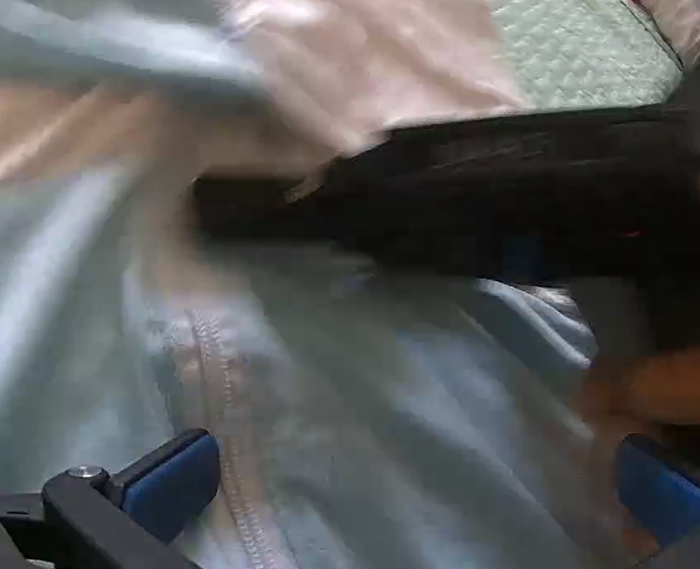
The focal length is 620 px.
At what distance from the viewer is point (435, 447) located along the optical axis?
0.174 m

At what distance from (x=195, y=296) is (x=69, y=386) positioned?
0.044 m

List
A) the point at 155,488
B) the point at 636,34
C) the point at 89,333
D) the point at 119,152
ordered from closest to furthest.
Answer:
the point at 155,488 < the point at 89,333 < the point at 119,152 < the point at 636,34

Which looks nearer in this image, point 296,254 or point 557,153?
point 557,153

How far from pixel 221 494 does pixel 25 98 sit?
0.126m

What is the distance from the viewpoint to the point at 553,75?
0.431 meters

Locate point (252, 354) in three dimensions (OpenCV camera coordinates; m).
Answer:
(-0.025, 0.018, 0.157)

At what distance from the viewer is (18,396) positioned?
0.119m

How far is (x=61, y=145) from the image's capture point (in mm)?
160

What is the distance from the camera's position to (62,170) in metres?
0.155

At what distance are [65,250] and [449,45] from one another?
269 millimetres

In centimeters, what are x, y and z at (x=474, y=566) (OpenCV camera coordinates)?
(3.4, 8.1, 16.1)

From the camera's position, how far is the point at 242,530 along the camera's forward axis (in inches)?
5.27

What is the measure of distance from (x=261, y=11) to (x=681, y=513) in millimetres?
231

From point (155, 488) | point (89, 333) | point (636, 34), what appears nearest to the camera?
point (155, 488)

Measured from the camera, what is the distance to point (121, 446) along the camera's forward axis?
12.8cm

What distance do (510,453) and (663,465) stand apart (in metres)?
0.088

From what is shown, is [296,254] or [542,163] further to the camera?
[296,254]

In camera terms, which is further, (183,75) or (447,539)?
(183,75)

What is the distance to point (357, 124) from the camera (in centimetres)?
24.6

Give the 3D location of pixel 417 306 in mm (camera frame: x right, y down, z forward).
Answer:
(23, 7, 206)

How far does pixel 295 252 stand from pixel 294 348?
35 millimetres

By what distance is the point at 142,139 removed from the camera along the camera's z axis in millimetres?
178
